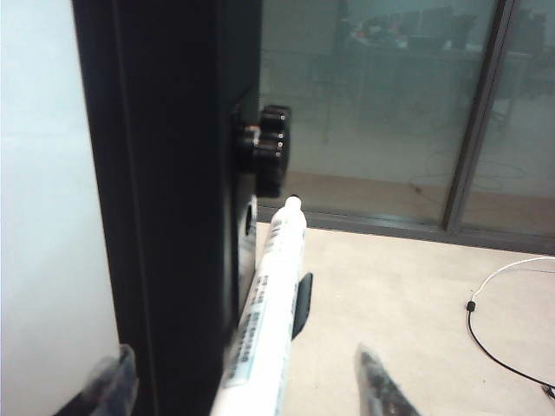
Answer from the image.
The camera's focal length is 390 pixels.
Give the depth of point (406, 83) relative to the camera. Answer in a sentence.
The z-distance from the camera to point (406, 83) is 1.520 meters.

What distance separates point (153, 191) from point (269, 341)? Answer in a sentence.
The direct distance between point (153, 191) and point (269, 341) works out to 0.043 meters.

How far off is point (406, 83) from point (299, 98)? Answer in a sentence.
distance from point (299, 98) to point (406, 83) is roughly 0.412 meters

Which one is farther, camera-wise: point (352, 287) or point (153, 191)? Answer in a sentence.
Of point (352, 287) and point (153, 191), the camera is farther from point (352, 287).

how far point (352, 287) from point (234, 365)
Answer in a sentence.
The straight-line distance between point (352, 287) and point (234, 365) is 1.450 meters.

I want to know how far point (238, 179) is from the camera. Answer in a sentence.
From where the picture was taken, point (238, 179) is about 0.087 meters away.

